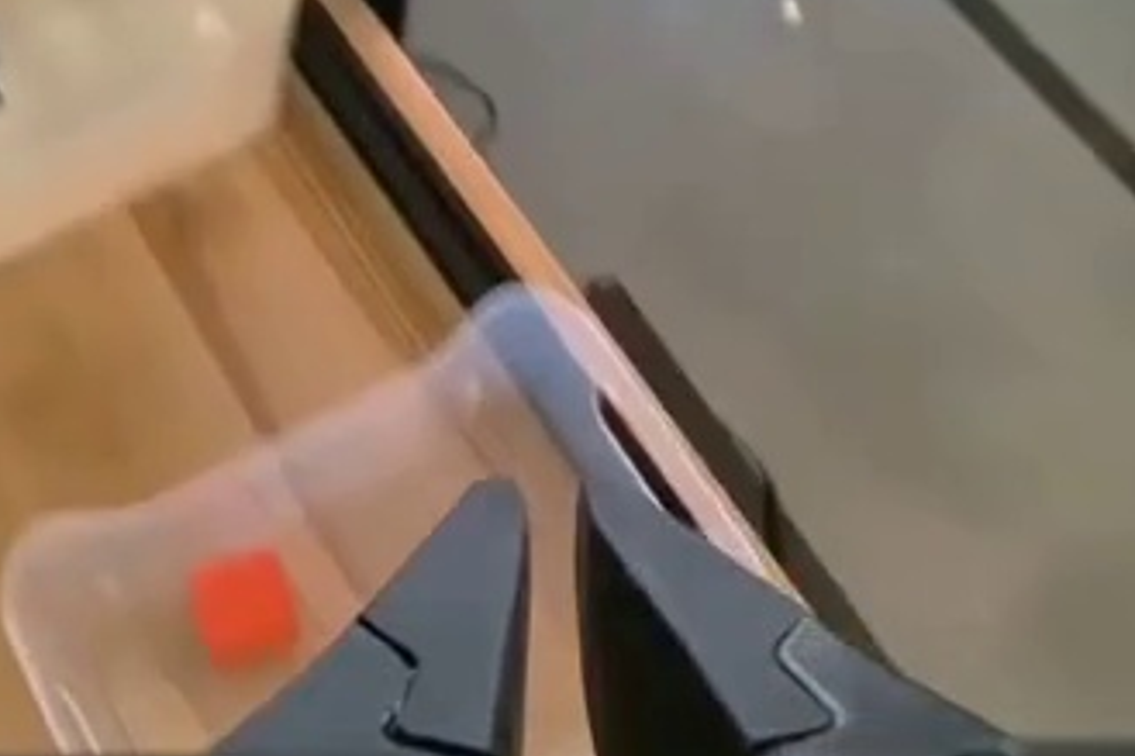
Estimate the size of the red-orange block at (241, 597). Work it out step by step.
True size ≈ 3.8 cm
Edge pixels: (227, 555), (262, 660)
Size in pixels = √((262 − 227)² + (660 − 555)²) = 111 px
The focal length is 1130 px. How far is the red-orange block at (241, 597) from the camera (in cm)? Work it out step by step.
Distance from the camera = focal length × true size ÷ size in pixels = 1130 × 3.8 ÷ 111 = 38.7 cm
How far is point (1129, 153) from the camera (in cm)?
174.3
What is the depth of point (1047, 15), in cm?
184.4
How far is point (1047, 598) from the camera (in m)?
1.39
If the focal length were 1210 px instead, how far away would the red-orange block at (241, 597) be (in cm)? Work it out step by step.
Distance from the camera = focal length × true size ÷ size in pixels = 1210 × 3.8 ÷ 111 = 41.4 cm
